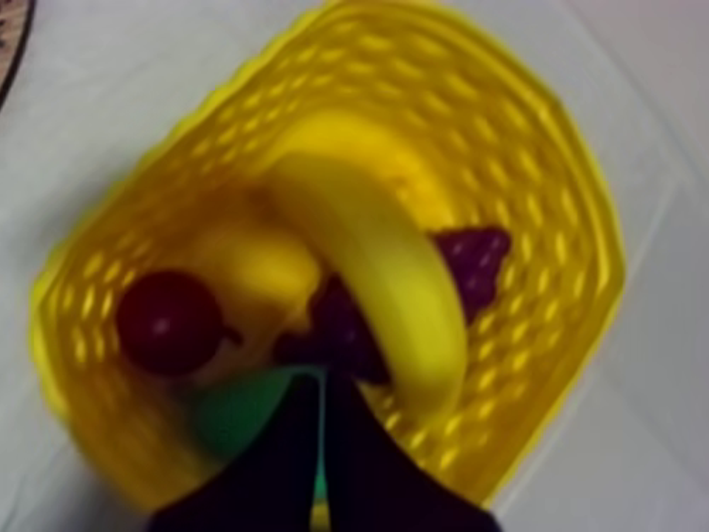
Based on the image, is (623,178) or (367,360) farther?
(623,178)

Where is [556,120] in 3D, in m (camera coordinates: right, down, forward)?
(0.084, -0.060, 0.213)

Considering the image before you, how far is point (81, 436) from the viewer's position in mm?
142

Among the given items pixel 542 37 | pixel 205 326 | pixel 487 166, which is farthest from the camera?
pixel 542 37

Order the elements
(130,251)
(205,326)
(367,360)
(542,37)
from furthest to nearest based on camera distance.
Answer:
(542,37)
(367,360)
(205,326)
(130,251)

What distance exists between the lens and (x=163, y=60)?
0.253 meters

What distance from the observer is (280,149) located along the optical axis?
0.265 m

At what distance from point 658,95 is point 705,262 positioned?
0.140 m

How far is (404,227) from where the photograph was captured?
21.3 centimetres

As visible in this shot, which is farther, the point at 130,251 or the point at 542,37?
the point at 542,37

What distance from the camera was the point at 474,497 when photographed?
19.9 cm

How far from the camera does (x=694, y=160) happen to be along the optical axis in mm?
379

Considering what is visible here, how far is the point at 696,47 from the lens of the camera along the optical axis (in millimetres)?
306

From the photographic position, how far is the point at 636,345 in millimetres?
351

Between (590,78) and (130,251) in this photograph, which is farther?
(590,78)

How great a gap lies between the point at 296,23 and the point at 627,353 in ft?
1.015

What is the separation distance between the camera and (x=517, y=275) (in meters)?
0.267

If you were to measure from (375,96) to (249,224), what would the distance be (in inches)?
3.43

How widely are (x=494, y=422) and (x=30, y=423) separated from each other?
21.7 cm

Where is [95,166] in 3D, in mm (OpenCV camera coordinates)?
(-124, -48, 241)

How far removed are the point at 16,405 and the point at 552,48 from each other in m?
0.385

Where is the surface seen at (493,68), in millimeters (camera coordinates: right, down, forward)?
(56, -80, 208)

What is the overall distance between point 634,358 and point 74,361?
34.8 centimetres
